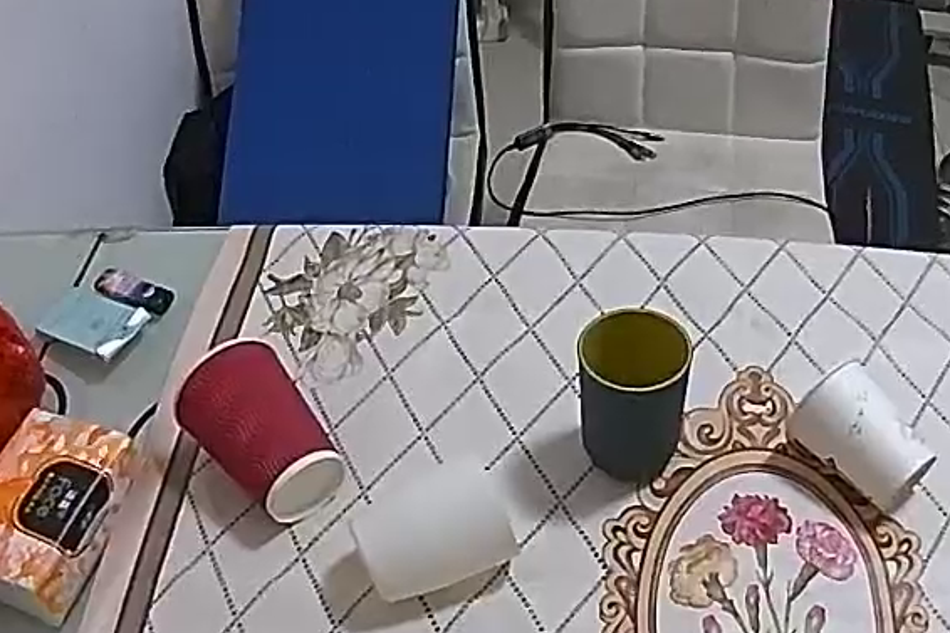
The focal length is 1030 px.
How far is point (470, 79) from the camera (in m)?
1.373
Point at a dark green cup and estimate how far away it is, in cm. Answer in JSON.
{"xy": [636, 355], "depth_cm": 65.6}
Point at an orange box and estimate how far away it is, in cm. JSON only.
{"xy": [31, 529], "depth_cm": 62.6}
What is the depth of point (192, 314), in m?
0.819
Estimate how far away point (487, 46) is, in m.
2.438
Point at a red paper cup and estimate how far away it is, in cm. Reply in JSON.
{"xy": [245, 408], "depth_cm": 65.5}
